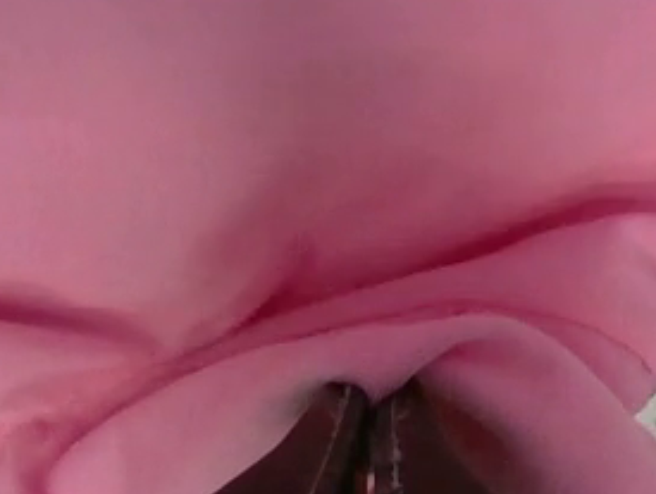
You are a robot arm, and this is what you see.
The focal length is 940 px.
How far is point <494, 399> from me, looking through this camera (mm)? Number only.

161

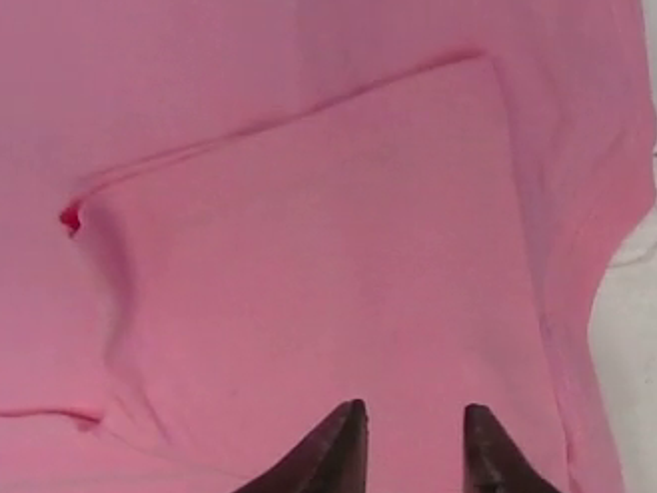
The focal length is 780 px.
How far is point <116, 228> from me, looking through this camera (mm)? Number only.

312

